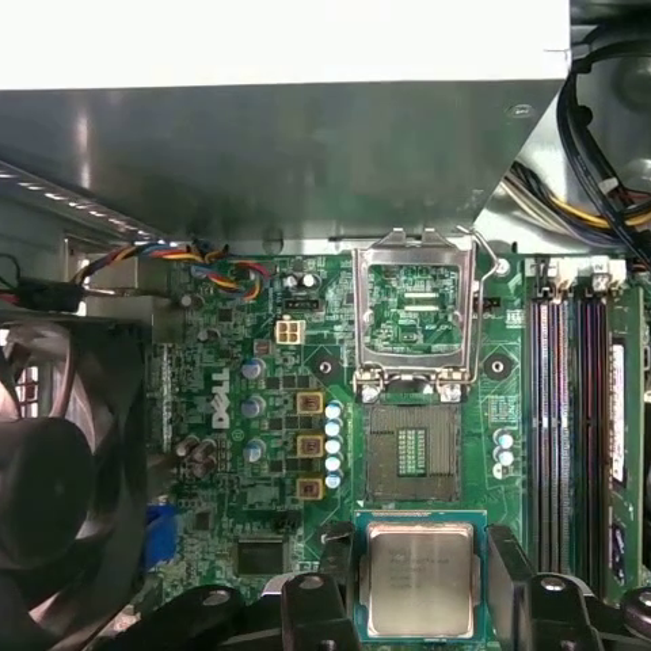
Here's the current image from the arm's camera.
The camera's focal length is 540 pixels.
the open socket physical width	4 cm
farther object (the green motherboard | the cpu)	The green motherboard
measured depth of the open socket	23 cm
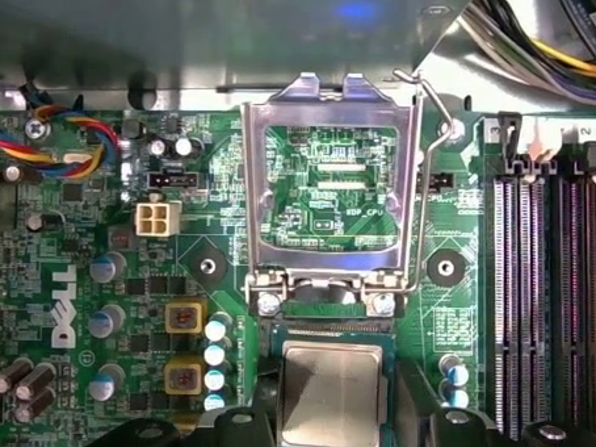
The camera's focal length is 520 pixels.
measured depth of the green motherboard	16 cm
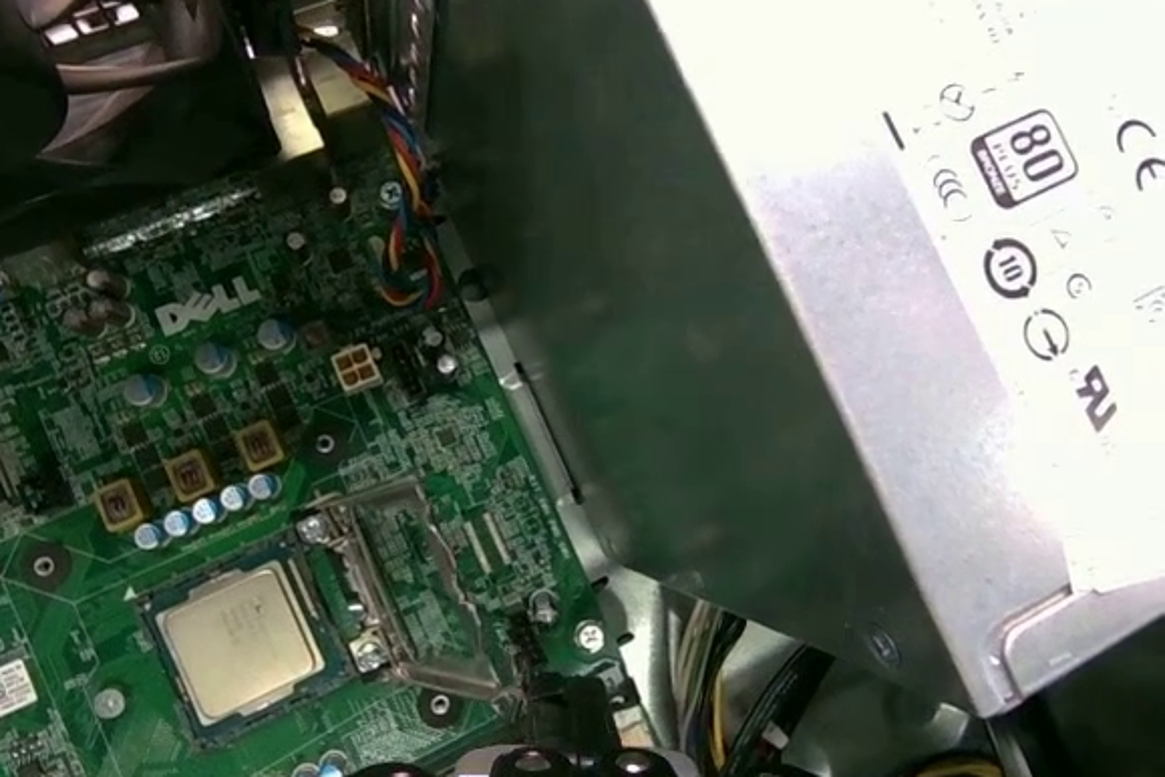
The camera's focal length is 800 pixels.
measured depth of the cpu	20 cm
